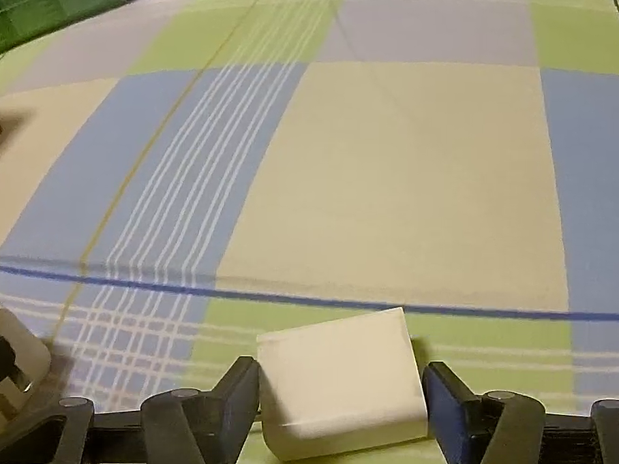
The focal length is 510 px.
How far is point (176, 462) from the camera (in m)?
0.071
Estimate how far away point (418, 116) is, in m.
0.268
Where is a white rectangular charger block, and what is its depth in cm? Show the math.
Location: (341, 385)
Edge pixels: (325, 322), (350, 450)
Size in pixels = √((350 − 325)² + (450 − 322)²) = 130 px
True size ≈ 3.8 cm
Depth = focal length × true size / size in pixels = 510 × 3.8 / 130 = 14.9 cm
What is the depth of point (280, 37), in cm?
34.1
